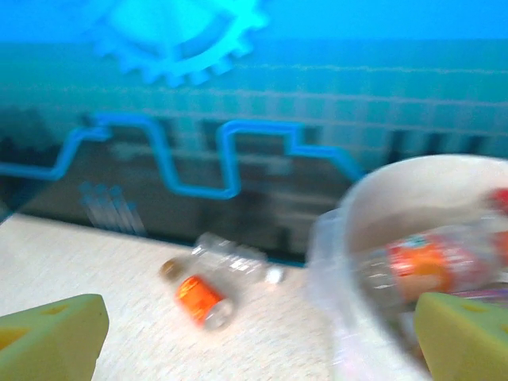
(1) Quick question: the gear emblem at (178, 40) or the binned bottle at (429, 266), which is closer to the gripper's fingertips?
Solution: the binned bottle
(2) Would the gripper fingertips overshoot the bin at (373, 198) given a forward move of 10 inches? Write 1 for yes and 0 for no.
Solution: 1
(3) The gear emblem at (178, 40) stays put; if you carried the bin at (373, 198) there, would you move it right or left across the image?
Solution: left
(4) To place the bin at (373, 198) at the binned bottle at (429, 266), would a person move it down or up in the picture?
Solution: down
